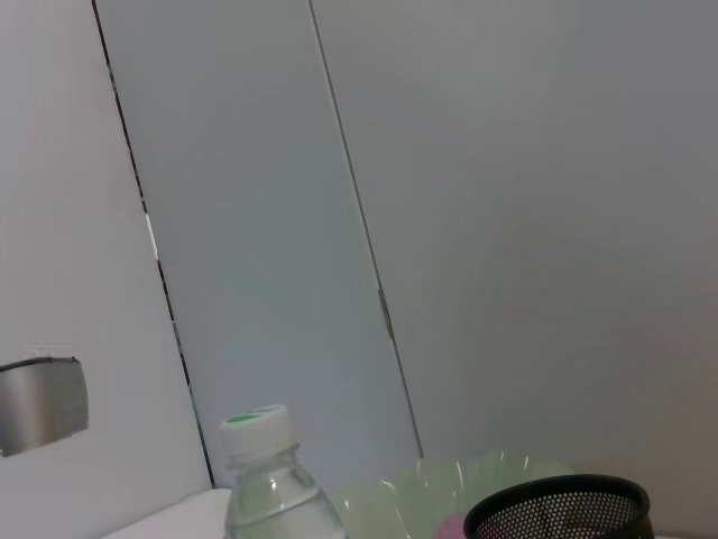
I want to know how far pixel (x=536, y=410) is from the camera. 0.530 m
What's the camera depth reading for pixel (x=624, y=399)? 0.477 m
Need the closer of pixel (x=205, y=420) and pixel (x=215, y=173) to the camera. pixel (x=215, y=173)
Could you figure out which of pixel (x=424, y=186) and pixel (x=338, y=408) is farther away? pixel (x=338, y=408)
depth from camera for pixel (x=432, y=240) 0.571 m
Estimate the true distance between pixel (x=205, y=420) and pixel (x=536, y=410). 0.516 m
